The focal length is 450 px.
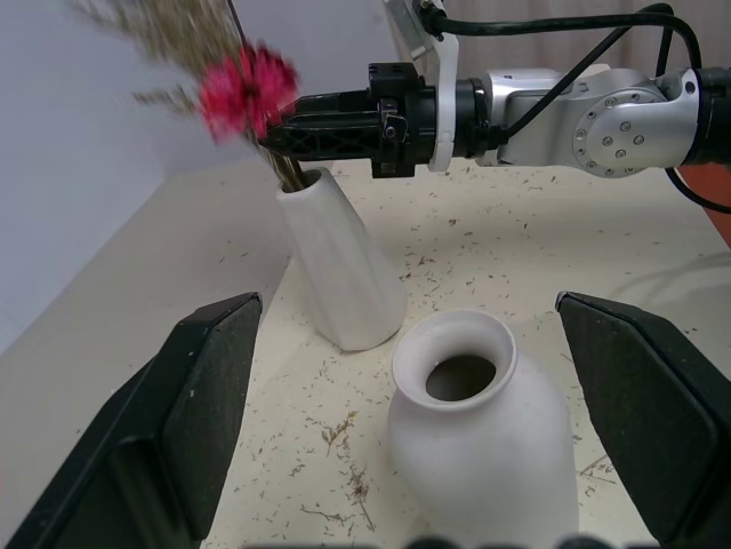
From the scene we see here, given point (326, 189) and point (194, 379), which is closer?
point (194, 379)

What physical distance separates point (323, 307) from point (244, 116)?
0.151 m

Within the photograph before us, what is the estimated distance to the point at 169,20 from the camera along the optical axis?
0.819ft

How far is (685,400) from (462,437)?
4.16 inches

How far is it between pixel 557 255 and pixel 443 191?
166 mm

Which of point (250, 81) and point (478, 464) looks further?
point (250, 81)

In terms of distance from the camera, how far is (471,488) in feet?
0.548

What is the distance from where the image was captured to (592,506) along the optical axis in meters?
0.227

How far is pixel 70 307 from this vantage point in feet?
2.009

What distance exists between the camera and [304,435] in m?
0.321

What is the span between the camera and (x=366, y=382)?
338 mm

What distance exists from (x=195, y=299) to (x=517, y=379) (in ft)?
1.392

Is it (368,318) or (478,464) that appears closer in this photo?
(478,464)

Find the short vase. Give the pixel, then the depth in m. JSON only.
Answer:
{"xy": [481, 446], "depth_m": 0.162}

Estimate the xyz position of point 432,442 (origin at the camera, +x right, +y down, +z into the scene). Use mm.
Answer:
(24, 60, 163)

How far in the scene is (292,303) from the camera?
440mm

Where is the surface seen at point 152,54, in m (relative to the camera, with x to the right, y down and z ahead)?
(-0.125, -0.130, 0.260)

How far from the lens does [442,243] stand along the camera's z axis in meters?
0.432
